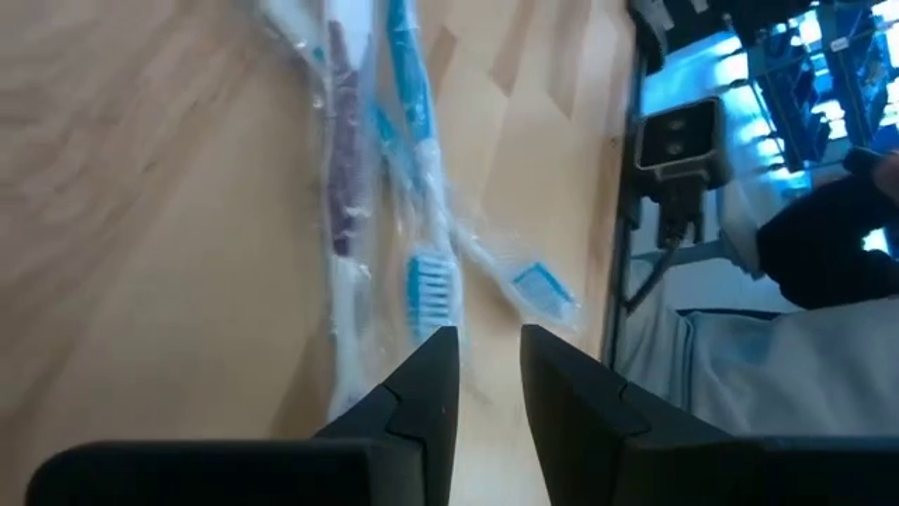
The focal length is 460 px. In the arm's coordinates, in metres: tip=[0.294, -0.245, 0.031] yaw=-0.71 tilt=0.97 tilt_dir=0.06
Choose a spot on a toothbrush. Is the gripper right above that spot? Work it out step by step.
Toothbrush: pixel (344, 266)
Where the gripper would land: (392, 345)
Gap right in the image ≈ -0.023 m
Gap up in the image ≈ 0.019 m
Image right, in the arm's axes = (cos(yaw), sin(yaw)) = (cos(-0.71), sin(-0.71)) = (0.758, -0.652)
Image up, in the arm's axes = (-sin(yaw), cos(yaw)) = (0.652, 0.758)
Move = gap right × image right + gap up × image up = -0.023 × (0.758, -0.652) + 0.019 × (0.652, 0.758) = (-0.005, 0.029) m
Goal = tip + move = (0.294, -0.245) + (-0.005, 0.029) = (0.289, -0.216) m
Length of the move = √((-0.005)² + 0.029²) = 0.029 m
Lined up (within 0.02 m)? 0.029 ≥ 0.02, so no
